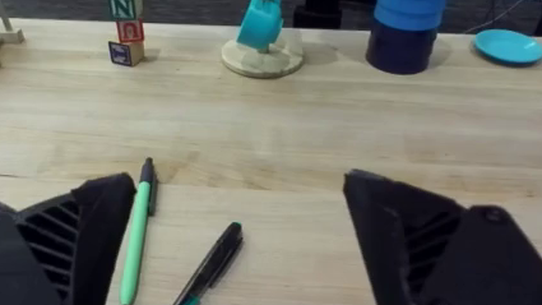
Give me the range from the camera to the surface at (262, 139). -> About 454 mm.
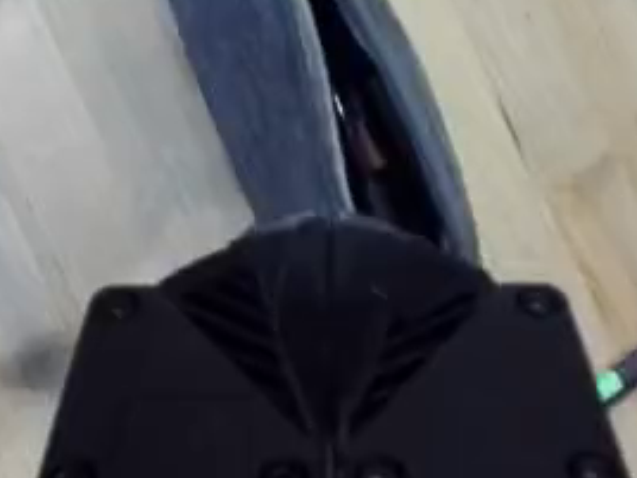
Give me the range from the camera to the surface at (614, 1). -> About 438 mm.
